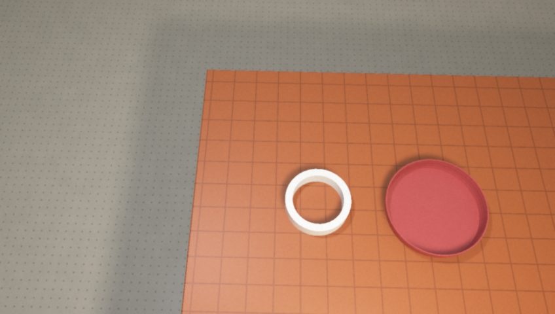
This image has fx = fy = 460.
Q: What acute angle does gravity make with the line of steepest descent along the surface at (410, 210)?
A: 90 degrees
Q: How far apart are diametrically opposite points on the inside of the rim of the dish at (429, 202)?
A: 0.144 m
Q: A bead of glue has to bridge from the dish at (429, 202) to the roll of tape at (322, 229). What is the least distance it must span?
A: 0.050 m
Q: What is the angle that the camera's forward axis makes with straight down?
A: 26 degrees
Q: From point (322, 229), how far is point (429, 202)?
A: 0.173 m
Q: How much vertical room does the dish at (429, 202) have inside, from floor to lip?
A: 0.022 m
